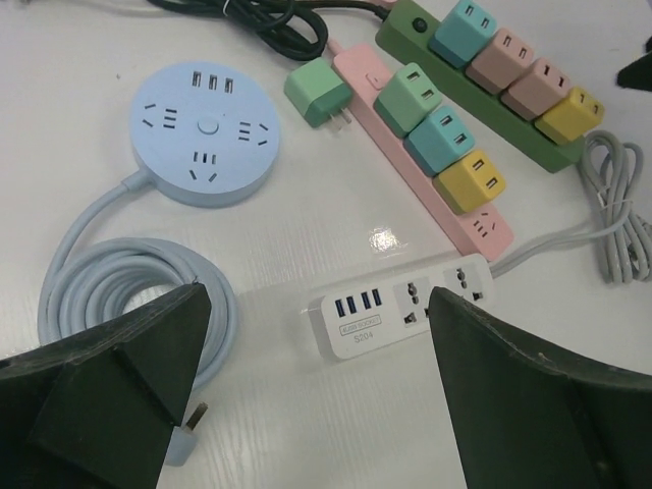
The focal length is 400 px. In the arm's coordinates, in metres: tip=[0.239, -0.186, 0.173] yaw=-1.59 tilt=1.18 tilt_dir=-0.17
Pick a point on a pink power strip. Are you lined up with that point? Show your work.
Pink power strip: pixel (481, 231)
Spot straight below the gripper: (254, 324)
Gap right in the image ≈ 0.191 m
Gap up in the image ≈ 0.085 m
Image right, in the arm's axes = (cos(yaw), sin(yaw)) = (cos(-1.59), sin(-1.59)) = (-0.019, -1.000)
Image up, in the arm's axes = (-sin(yaw), cos(yaw)) = (1.000, -0.019)
Move = gap right * image right + gap up * image up = 0.191 * (-0.019, -1.000) + 0.085 * (1.000, -0.019) = (0.081, -0.193) m
Goal = tip + move = (0.239, -0.186) + (0.081, -0.193) = (0.320, -0.379) m
Length of the move = sqrt(0.081^2 + (-0.193)^2) = 0.209 m
Lined up (within 0.02 m)? 0.209 >= 0.02, so no
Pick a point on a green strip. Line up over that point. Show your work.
Green strip: pixel (397, 36)
Spot straight below the gripper: (254, 324)
Gap right in the image ≈ 0.116 m
Gap up in the image ≈ 0.273 m
Image right, in the arm's axes = (cos(yaw), sin(yaw)) = (cos(-1.59), sin(-1.59)) = (-0.019, -1.000)
Image up, in the arm's axes = (-sin(yaw), cos(yaw)) = (1.000, -0.019)
Move = gap right * image right + gap up * image up = 0.116 * (-0.019, -1.000) + 0.273 * (1.000, -0.019) = (0.271, -0.121) m
Goal = tip + move = (0.239, -0.186) + (0.271, -0.121) = (0.510, -0.307) m
Length of the move = sqrt(0.271^2 + (-0.121)^2) = 0.297 m
Already lined up (within 0.02 m)? 0.297 >= 0.02, so no
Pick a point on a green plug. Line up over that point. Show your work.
Green plug: pixel (316, 89)
Spot straight below the gripper: (254, 324)
Gap right in the image ≈ 0.036 m
Gap up in the image ≈ 0.193 m
Image right, in the arm's axes = (cos(yaw), sin(yaw)) = (cos(-1.59), sin(-1.59)) = (-0.019, -1.000)
Image up, in the arm's axes = (-sin(yaw), cos(yaw)) = (1.000, -0.019)
Move = gap right * image right + gap up * image up = 0.036 * (-0.019, -1.000) + 0.193 * (1.000, -0.019) = (0.192, -0.040) m
Goal = tip + move = (0.239, -0.186) + (0.192, -0.040) = (0.431, -0.226) m
Length of the move = sqrt(0.192^2 + (-0.040)^2) = 0.196 m
Already lined up (within 0.02 m)? 0.196 >= 0.02, so no
